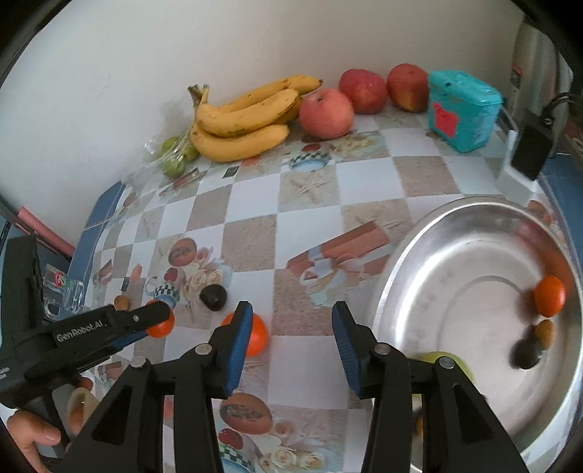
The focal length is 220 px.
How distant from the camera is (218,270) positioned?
23.2 cm

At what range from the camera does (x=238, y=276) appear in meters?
0.221

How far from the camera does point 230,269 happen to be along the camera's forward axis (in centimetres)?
22.7

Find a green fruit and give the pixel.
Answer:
[436, 354]

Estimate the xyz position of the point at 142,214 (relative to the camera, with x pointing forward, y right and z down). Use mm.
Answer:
(340, -270, -66)

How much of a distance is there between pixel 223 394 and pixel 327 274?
0.144 metres

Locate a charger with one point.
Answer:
(530,149)

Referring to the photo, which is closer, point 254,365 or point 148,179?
point 254,365

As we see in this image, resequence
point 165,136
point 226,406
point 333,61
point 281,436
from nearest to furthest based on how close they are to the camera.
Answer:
point 281,436 → point 226,406 → point 333,61 → point 165,136

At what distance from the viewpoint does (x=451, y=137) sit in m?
0.193

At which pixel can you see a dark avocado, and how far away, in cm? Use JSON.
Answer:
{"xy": [214, 297], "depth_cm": 19.8}

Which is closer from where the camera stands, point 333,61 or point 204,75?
point 333,61

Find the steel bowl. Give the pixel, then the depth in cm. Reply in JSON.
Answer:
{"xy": [456, 233], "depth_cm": 15.3}

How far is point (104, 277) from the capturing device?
1.045 ft

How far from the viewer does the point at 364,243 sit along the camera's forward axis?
191 mm

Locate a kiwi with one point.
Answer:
[544, 333]

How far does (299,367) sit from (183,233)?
223mm

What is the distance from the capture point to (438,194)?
186 mm

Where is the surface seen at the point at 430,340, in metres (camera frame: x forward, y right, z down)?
(0.138, 0.109, 0.070)

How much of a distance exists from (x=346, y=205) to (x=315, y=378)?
161 mm

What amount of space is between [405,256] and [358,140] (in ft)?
0.587

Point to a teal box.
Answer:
(461, 109)

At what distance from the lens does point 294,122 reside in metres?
0.316
